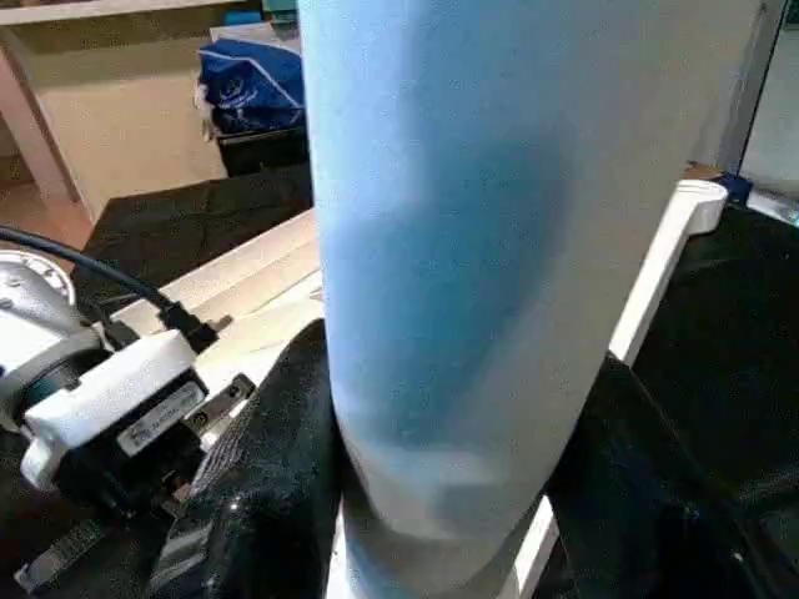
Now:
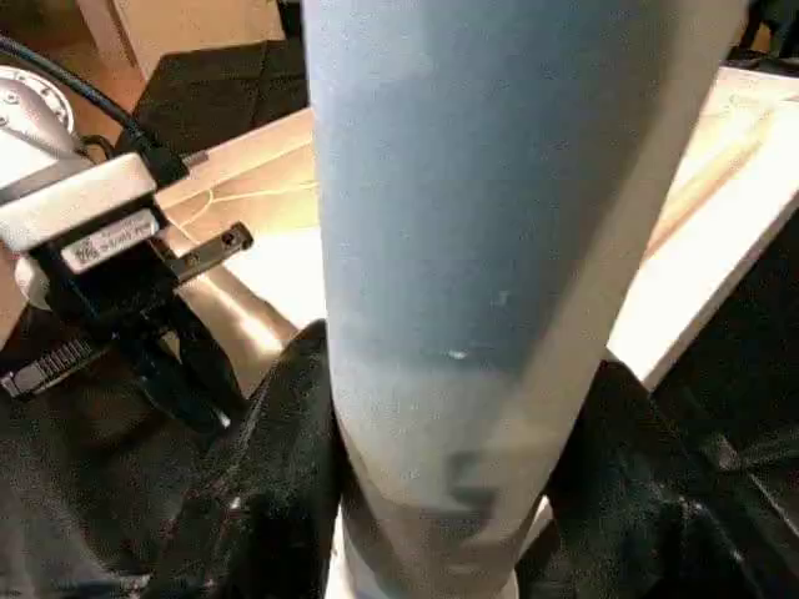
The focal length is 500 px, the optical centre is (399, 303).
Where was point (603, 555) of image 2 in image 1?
on the gripper
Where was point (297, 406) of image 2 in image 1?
on the gripper
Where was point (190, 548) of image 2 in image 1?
on the gripper
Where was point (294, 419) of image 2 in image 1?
on the gripper
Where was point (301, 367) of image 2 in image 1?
on the gripper
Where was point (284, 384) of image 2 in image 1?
on the gripper
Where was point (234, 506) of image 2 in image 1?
on the gripper
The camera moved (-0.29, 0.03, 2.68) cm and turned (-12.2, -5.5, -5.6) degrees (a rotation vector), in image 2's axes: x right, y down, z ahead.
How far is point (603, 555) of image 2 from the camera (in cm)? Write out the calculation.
Match in image 1: it moves with the camera, so can't triangulate
Depth ≈ 7.0 cm
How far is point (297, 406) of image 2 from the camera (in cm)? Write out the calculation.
Match in image 1: it moves with the camera, so can't triangulate
Depth ≈ 6.9 cm
